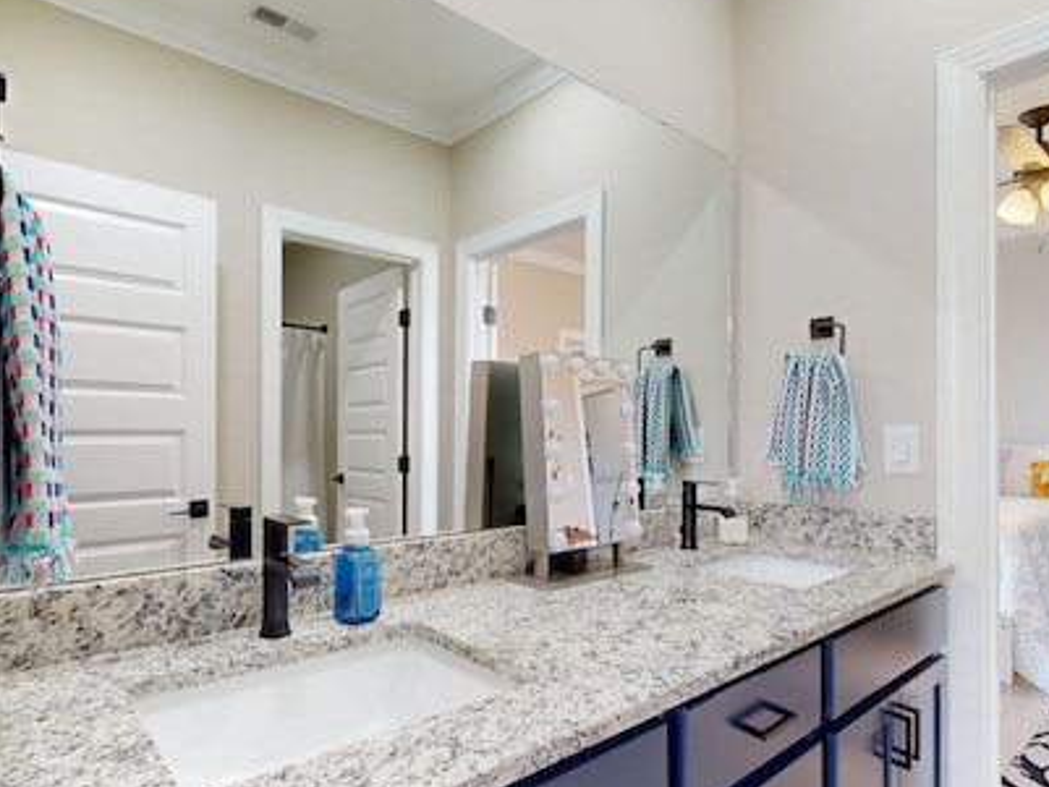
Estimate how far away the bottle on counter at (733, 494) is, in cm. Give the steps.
Endpoints: (733, 477), (733, 544)
Actual size ≈ 18.4 cm
Size in pixels = 544 - 477 = 67 px
Focal length ≈ 650 px
Depth = focal length * actual size / size in pixels = 650 * 18.4 / 67 = 178.5 cm
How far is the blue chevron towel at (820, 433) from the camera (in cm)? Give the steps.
Endpoints: (797, 351), (821, 492)
Actual size ≈ 37.3 cm
Size in pixels = sqrt((821 - 797)^2 + (492 - 351)^2) = 143 px
Depth = focal length * actual size / size in pixels = 650 * 37.3 / 143 = 169.5 cm
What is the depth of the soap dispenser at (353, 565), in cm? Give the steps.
Endpoints: (356, 506), (356, 625)
Actual size ≈ 19.0 cm
Size in pixels = 625 - 506 = 119 px
Depth = focal length * actual size / size in pixels = 650 * 19.0 / 119 = 103.8 cm
